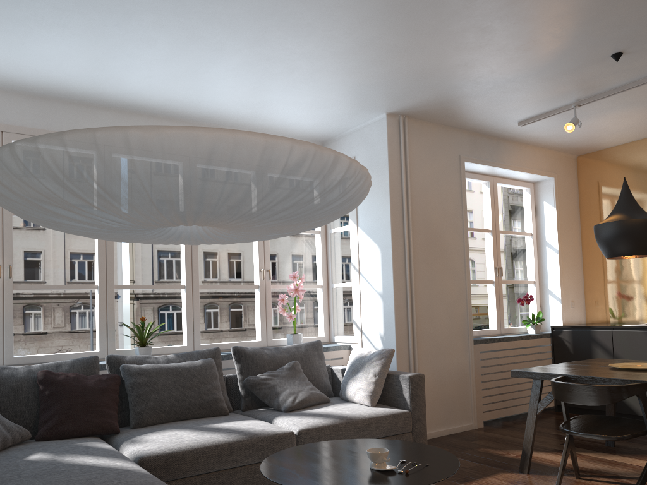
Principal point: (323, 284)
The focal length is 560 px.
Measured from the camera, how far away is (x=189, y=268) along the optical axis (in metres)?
4.67

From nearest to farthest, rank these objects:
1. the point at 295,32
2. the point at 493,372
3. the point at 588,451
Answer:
the point at 295,32, the point at 588,451, the point at 493,372

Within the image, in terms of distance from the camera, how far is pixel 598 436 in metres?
3.07

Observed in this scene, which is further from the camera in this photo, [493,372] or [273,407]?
[493,372]

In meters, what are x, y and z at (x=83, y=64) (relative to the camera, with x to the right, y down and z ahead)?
(-1.57, -1.44, 3.65)

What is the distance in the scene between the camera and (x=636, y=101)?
4675 millimetres

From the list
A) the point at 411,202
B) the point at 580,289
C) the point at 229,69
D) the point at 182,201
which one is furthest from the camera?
the point at 580,289

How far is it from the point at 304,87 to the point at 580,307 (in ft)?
13.2

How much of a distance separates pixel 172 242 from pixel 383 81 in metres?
2.36

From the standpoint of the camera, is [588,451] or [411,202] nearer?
[588,451]

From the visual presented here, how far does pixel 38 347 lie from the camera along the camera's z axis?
52615 mm

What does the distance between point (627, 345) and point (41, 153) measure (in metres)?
5.21

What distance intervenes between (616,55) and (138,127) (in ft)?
11.5

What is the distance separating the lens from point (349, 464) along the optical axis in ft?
7.73

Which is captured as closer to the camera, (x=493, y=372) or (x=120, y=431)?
(x=120, y=431)

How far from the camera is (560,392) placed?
126 inches

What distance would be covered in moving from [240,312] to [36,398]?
5069 centimetres

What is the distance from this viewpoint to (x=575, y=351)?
5.62 metres

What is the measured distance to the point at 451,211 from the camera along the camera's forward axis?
5.13 meters

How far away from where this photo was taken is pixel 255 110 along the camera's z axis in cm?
458

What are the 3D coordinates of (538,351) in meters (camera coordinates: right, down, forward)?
(2.20, 0.69, 5.72)

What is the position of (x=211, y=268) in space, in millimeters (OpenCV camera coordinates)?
(-10737, -1521, 53793)

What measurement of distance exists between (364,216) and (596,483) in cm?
274
